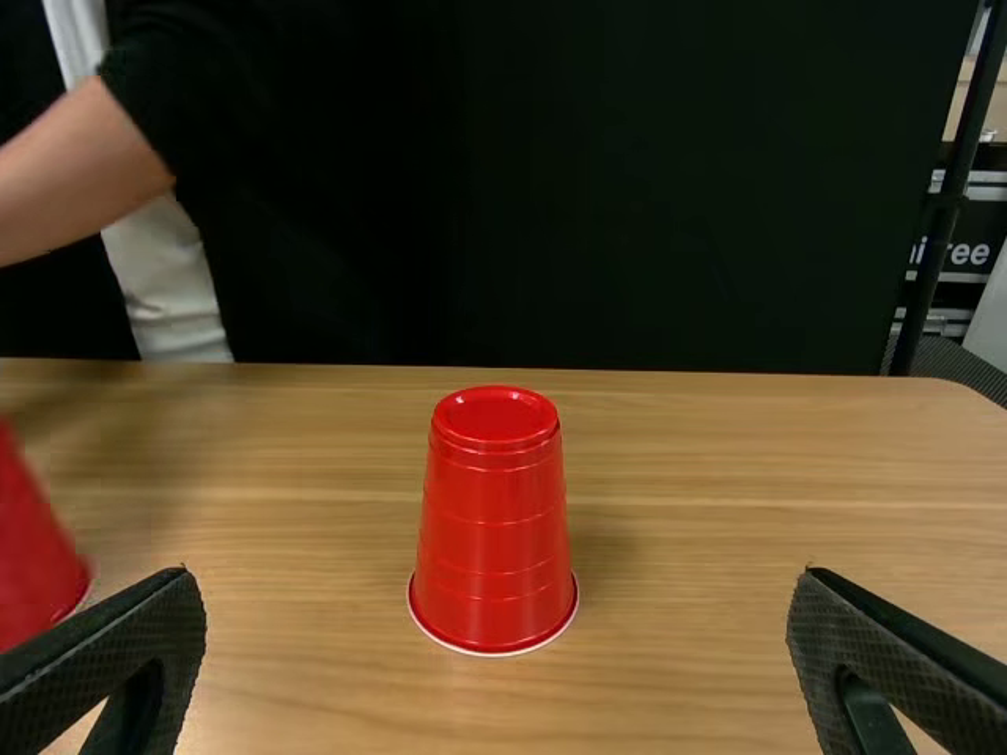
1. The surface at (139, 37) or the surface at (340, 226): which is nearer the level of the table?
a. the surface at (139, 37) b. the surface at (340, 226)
b.
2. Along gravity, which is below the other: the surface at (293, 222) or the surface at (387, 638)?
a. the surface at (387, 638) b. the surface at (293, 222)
a.
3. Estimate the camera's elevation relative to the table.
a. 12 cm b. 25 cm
b.
